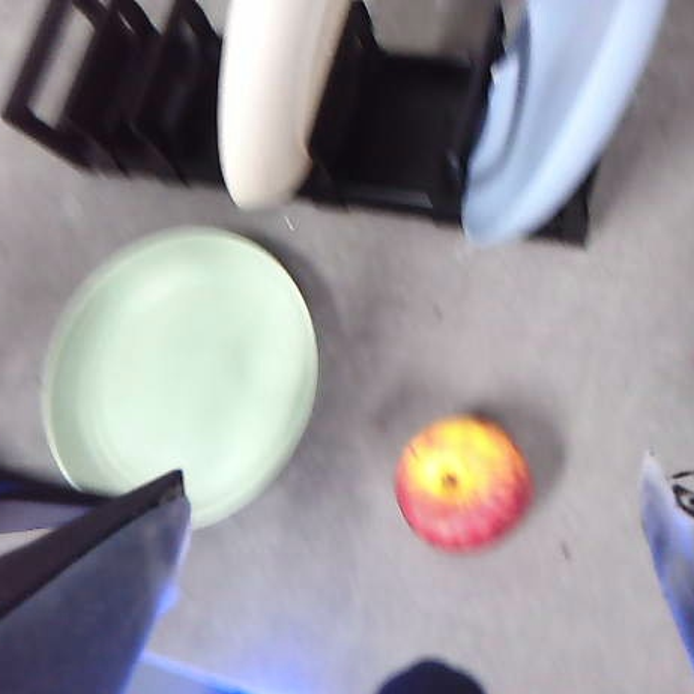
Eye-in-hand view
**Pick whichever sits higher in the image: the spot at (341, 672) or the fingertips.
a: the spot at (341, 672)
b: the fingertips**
b

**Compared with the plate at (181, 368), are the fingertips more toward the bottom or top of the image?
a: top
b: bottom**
b

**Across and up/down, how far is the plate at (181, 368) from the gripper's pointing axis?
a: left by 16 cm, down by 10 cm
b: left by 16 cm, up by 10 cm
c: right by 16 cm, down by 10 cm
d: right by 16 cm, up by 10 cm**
a

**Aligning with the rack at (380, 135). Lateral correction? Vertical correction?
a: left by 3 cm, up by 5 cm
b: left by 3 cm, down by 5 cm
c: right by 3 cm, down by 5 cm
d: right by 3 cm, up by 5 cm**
a

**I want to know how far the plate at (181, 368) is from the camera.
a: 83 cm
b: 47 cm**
b

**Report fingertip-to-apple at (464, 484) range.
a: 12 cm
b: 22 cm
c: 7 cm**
b

